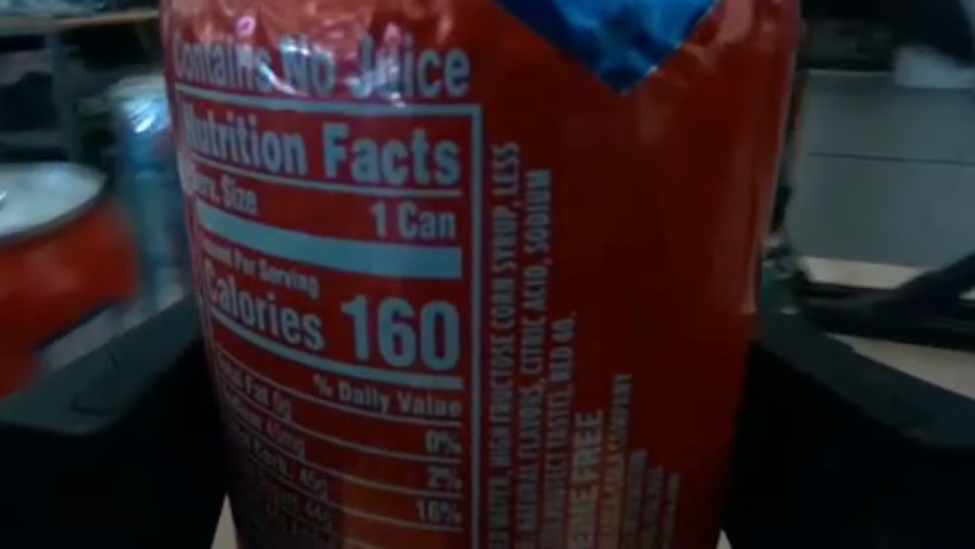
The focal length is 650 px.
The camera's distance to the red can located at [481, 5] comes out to 5 centimeters.
